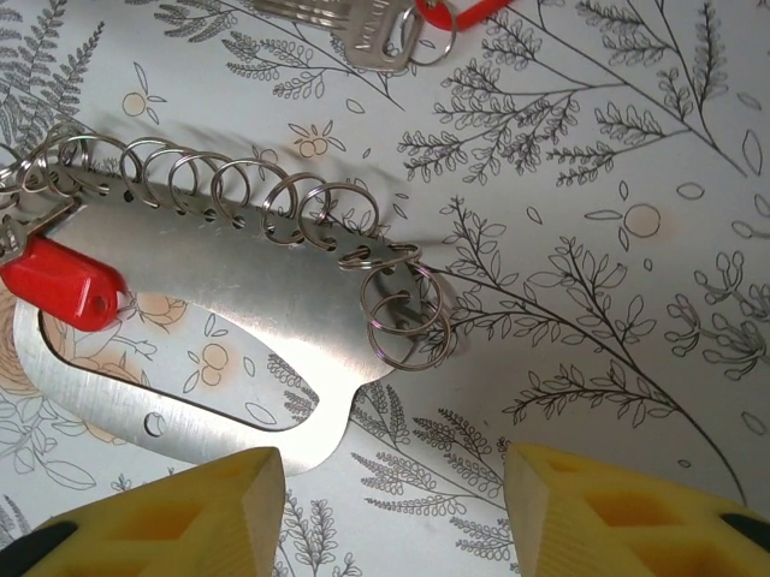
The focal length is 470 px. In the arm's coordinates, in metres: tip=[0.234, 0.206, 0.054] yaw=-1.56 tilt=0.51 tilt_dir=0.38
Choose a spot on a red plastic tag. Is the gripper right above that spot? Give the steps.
Red plastic tag: pixel (57, 279)
Where the gripper would land: (422, 416)
Error right in the picture ≈ -0.119 m
Error up in the picture ≈ 0.041 m
Picture right, in the arm's axes = (cos(yaw), sin(yaw)) = (cos(-1.56), sin(-1.56)) = (0.011, -1.000)
Picture up, in the arm's axes = (-sin(yaw), cos(yaw)) = (1.000, 0.011)
Move = error right × picture right + error up × picture up = -0.119 × (0.011, -1.000) + 0.041 × (1.000, 0.011) = (0.040, 0.119) m
Target = tip + move = (0.234, 0.206) + (0.040, 0.119) = (0.274, 0.325) m
Length of the move = √(0.040² + 0.119²) = 0.126 m
Lined up (within 0.02 m)? 0.126 ≥ 0.02, so no
